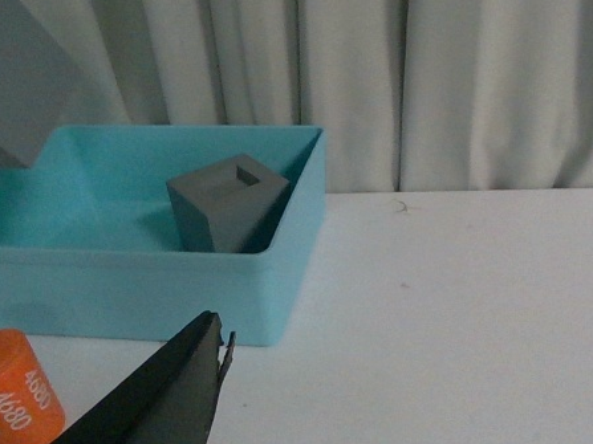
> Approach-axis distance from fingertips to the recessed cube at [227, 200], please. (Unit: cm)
34.0
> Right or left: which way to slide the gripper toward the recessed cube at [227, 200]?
left
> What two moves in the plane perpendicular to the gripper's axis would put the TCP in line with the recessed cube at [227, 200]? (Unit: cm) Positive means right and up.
-14.0, -17.5
